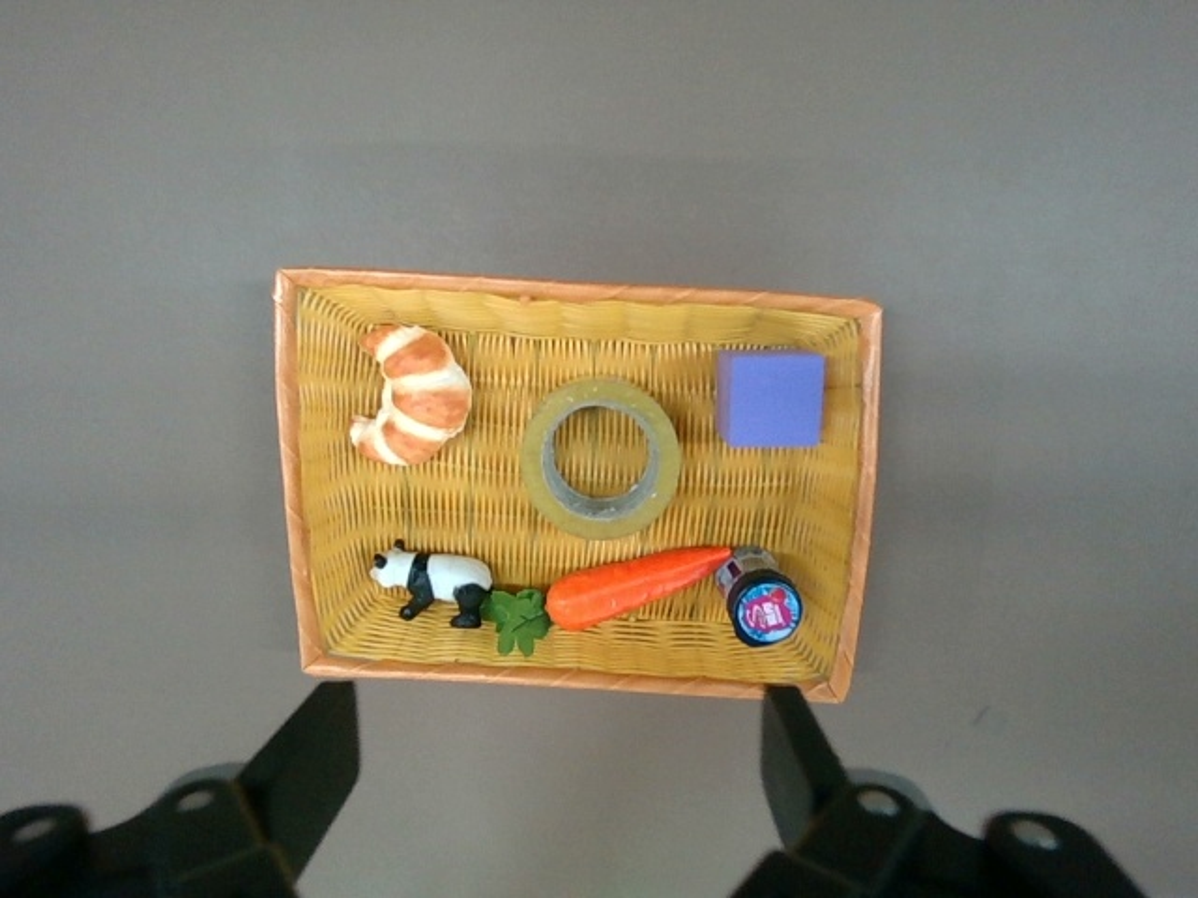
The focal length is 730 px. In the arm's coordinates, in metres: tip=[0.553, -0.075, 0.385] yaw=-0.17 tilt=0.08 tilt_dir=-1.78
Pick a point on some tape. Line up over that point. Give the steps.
Tape: pixel (601, 455)
Going straight down, the gripper lands at: (593, 454)
Error right in the image ≈ 0.006 m
Error up in the image ≈ -0.001 m
Image right, in the arm's axes = (cos(yaw), sin(yaw)) = (cos(-0.17), sin(-0.17)) = (0.986, -0.169)
Image up, in the arm's axes = (-sin(yaw), cos(yaw)) = (0.169, 0.986)
Move = error right × image right + error up × image up = 0.006 × (0.986, -0.169) + (-0.001) × (0.169, 0.986) = (0.006, -0.002) m
New position = tip + move = (0.553, -0.075) + (0.006, -0.002) = (0.559, -0.077) m
Length of the move = √(0.006² + (-0.002)²) = 0.006 m
Already lined up (within 0.02 m)? 0.006 < 0.02, so yes
